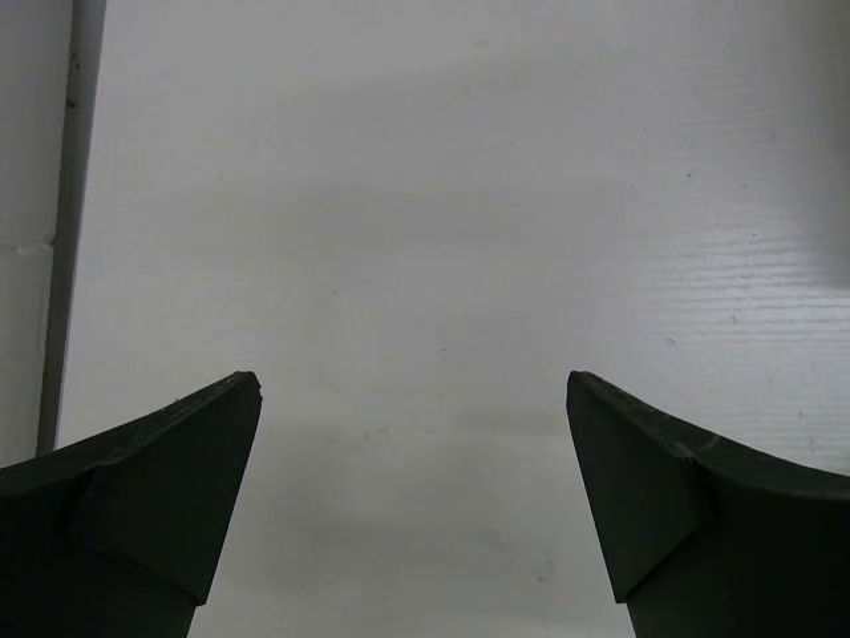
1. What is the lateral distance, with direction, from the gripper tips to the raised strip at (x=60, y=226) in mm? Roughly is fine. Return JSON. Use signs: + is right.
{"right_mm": -285}
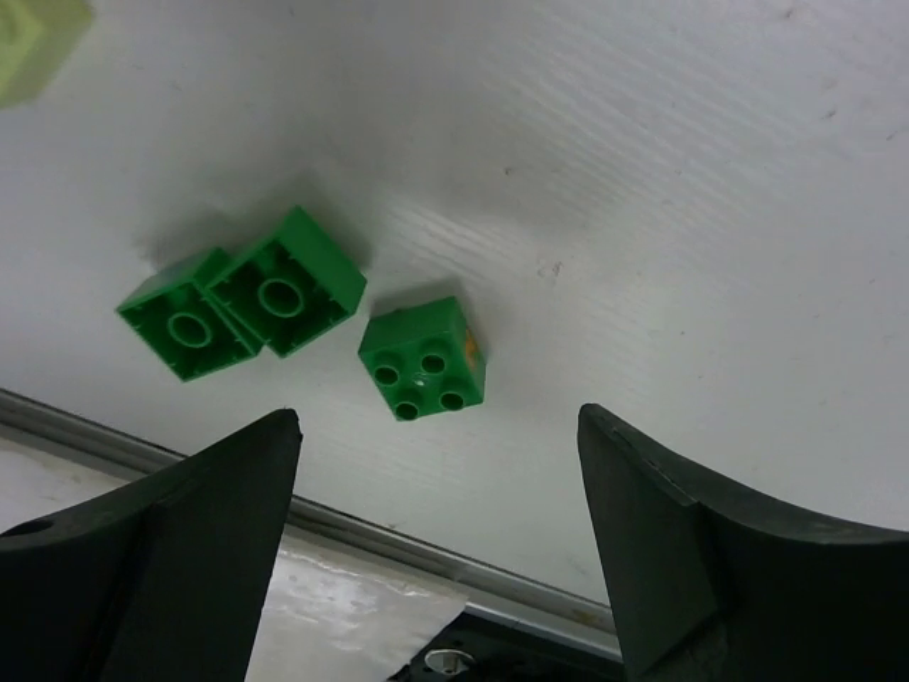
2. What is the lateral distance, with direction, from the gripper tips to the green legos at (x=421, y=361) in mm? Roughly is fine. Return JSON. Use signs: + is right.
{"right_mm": -6}
